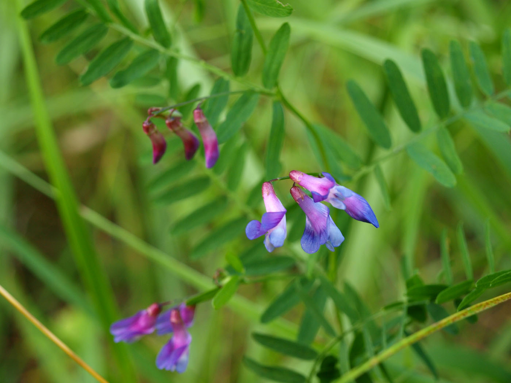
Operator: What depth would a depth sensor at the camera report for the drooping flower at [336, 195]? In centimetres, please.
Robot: 13.7 cm
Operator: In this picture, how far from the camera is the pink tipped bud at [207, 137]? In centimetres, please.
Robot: 15.7 cm
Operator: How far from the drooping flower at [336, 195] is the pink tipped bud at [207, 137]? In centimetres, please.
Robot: 3.5 cm
